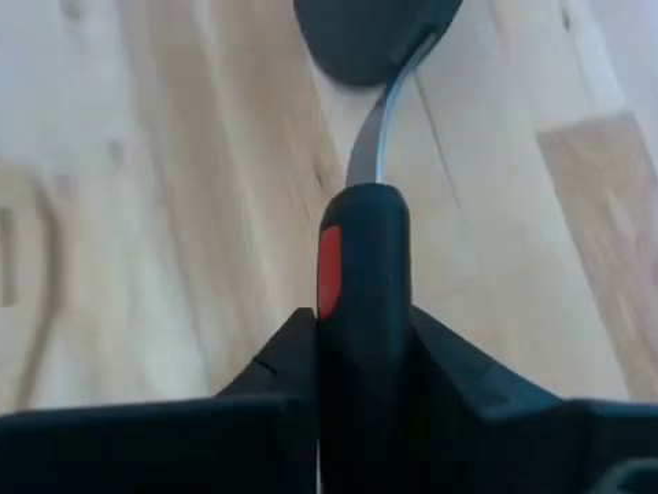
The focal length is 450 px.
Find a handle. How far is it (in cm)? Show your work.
Pixel: (365, 283)
Edge pixels: (318, 338), (411, 338)
Apparent size = 411 - 318 = 93 px
Real size: about 1.8 cm
Distance = focal length * real size / apparent size = 450 * 1.8 / 93 = 8.7 cm
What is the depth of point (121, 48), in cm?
19.6
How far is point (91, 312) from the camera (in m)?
0.179
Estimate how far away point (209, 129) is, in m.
0.190
